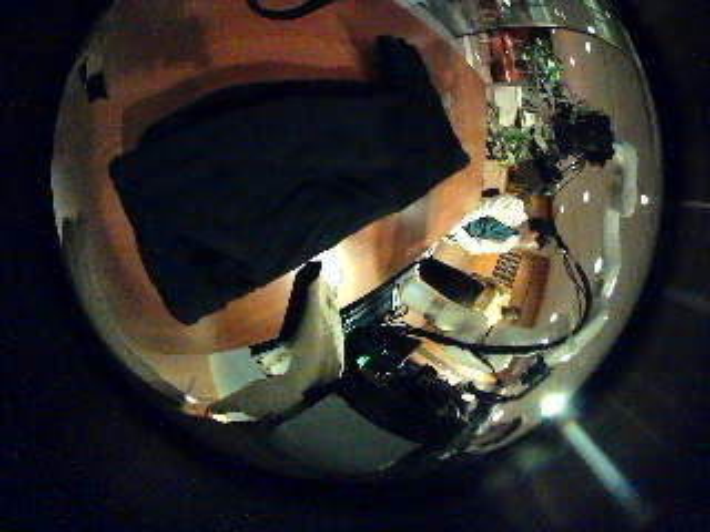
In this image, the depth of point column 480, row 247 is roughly 104.1 centimetres.
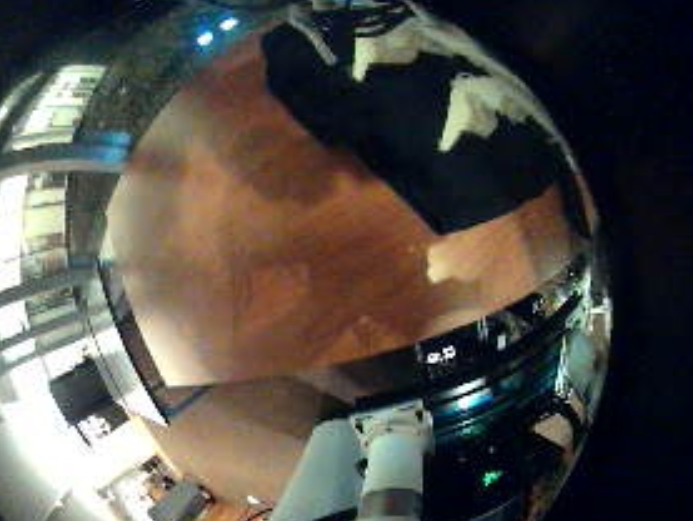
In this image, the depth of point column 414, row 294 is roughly 20.5 centimetres.
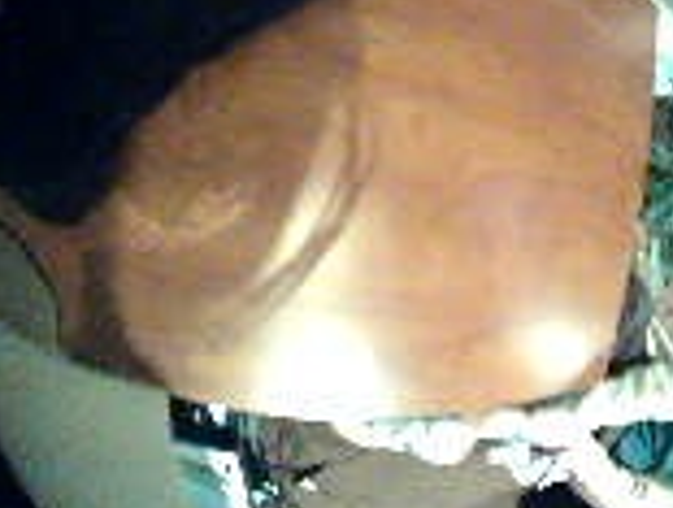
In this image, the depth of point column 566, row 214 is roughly 29.7 centimetres.
